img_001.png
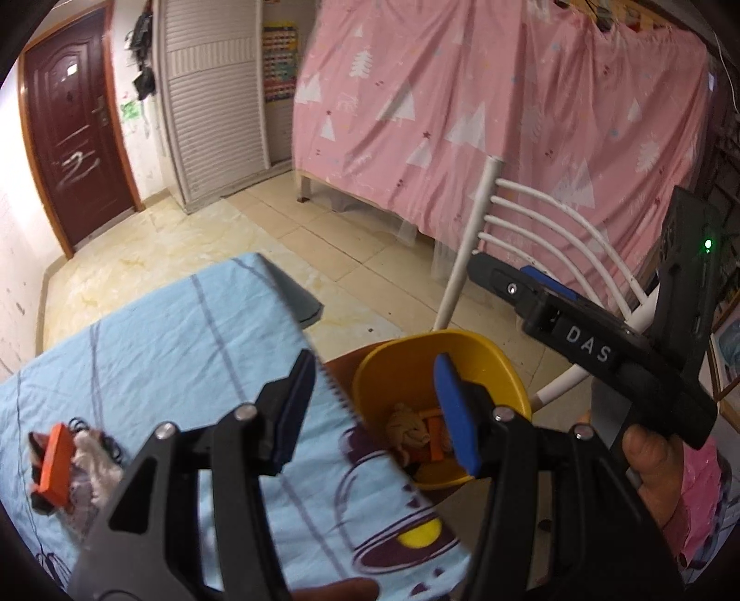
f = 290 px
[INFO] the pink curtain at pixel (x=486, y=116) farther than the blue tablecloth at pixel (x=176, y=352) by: 0.702 m
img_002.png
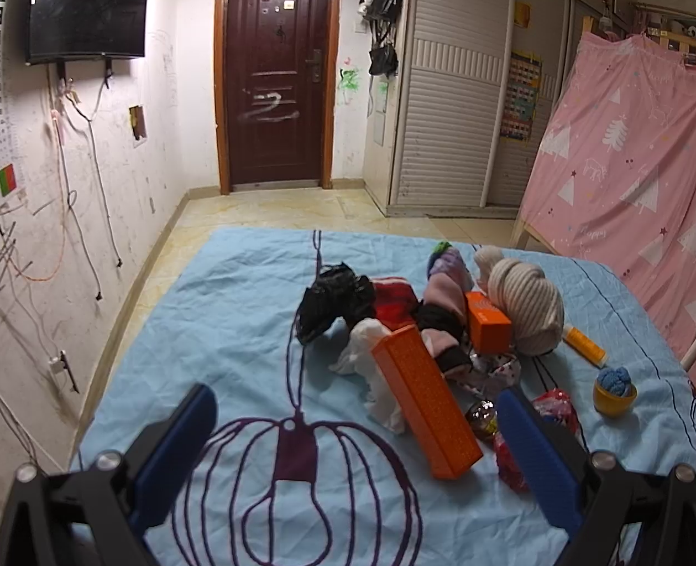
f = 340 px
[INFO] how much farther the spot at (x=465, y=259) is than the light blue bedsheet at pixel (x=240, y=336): 0.130 m
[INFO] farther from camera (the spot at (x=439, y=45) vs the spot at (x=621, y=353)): The spot at (x=439, y=45)
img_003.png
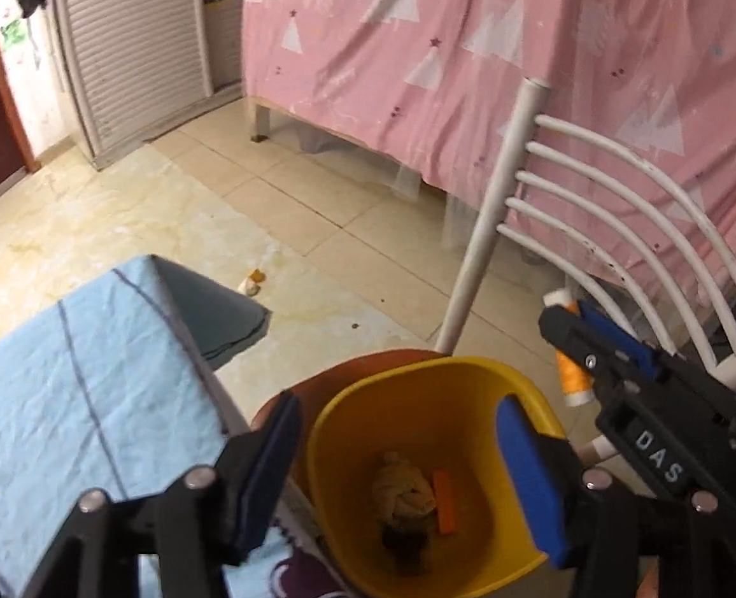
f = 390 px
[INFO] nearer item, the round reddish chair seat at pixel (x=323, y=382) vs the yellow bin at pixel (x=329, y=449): The yellow bin
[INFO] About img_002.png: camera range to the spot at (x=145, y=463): 0.063 m
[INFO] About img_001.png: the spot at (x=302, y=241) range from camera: 1.571 m
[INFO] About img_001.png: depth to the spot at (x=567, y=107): 0.743 m
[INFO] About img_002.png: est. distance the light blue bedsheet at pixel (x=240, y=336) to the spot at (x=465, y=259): 0.273 m
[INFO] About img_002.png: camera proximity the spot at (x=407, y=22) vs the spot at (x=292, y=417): The spot at (x=292, y=417)
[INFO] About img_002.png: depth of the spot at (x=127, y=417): 0.188 m
